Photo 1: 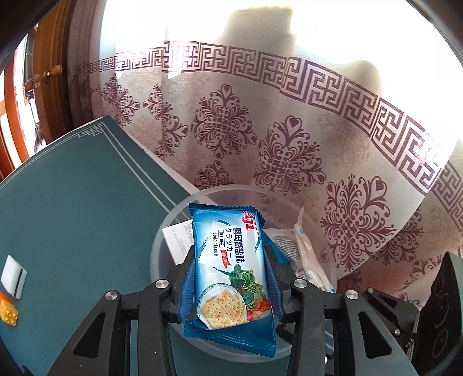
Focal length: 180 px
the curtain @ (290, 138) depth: 7.8 inches
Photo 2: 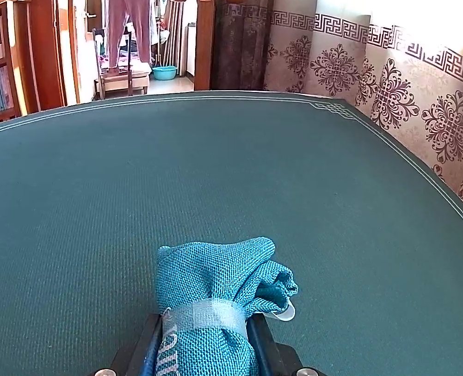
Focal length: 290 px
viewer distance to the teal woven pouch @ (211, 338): 3.3 inches
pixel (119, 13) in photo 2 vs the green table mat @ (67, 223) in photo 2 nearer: the green table mat @ (67, 223) in photo 2
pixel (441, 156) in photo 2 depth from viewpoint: 17.8 inches
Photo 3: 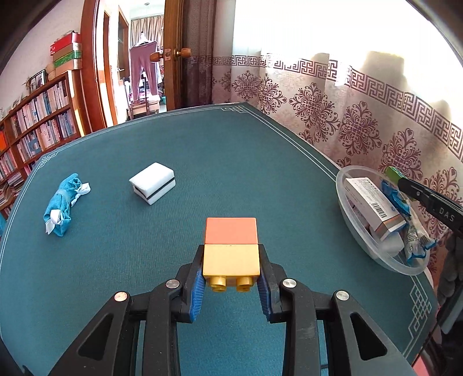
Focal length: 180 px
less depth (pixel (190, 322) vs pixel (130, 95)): pixel (190, 322)
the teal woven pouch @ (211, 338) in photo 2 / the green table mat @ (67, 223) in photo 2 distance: 6.6 inches
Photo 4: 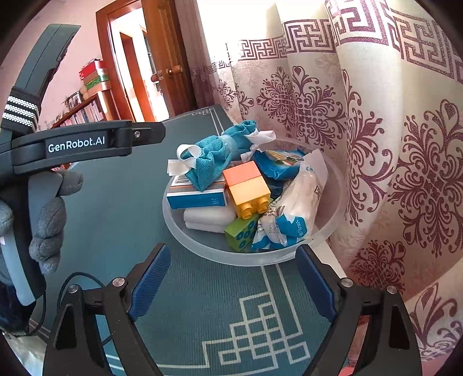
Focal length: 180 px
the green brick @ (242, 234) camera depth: 6.5 inches
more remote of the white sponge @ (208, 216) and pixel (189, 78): pixel (189, 78)
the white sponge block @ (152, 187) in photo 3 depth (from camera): 8.4 inches
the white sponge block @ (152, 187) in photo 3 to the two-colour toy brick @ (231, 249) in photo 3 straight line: 6.3 inches
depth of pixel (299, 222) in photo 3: 8.7 inches
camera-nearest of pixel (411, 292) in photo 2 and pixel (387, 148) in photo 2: pixel (411, 292) in photo 2
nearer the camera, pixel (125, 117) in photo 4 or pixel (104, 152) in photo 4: pixel (104, 152) in photo 4
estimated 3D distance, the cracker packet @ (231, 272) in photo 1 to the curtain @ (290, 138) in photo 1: 6.6 inches
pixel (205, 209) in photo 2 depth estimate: 8.8 inches
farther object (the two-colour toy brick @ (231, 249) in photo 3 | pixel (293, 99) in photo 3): pixel (293, 99) in photo 3
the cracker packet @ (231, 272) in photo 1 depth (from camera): 3.9 inches
